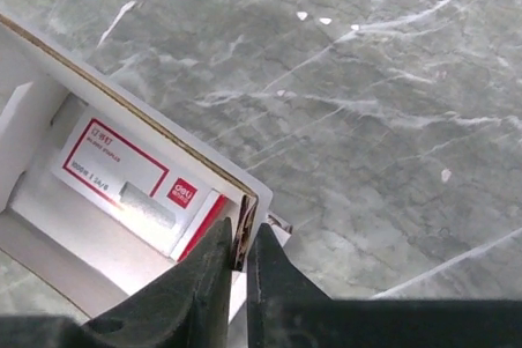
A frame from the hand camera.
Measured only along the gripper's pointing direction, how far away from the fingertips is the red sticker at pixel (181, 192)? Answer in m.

0.048

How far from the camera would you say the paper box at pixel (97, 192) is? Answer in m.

0.222

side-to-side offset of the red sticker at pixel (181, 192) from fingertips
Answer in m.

left by 0.028

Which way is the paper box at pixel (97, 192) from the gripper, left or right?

left

